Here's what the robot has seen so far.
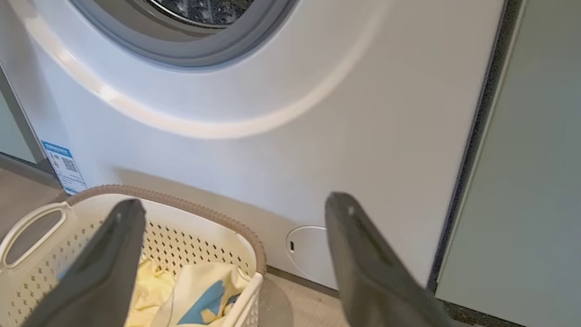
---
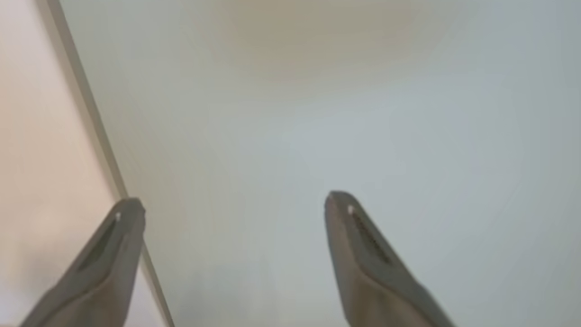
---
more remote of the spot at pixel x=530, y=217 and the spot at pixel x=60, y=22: spot at pixel x=530, y=217
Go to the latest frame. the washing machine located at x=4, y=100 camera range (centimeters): 24.3
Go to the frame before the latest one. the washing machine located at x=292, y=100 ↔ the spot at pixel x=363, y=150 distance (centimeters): 8.1
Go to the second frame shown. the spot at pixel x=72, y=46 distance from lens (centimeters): 22.8
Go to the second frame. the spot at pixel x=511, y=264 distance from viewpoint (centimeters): 37.5
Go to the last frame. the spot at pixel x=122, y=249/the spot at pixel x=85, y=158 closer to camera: spot at pixel x=122, y=249
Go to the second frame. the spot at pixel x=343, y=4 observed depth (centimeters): 22.5
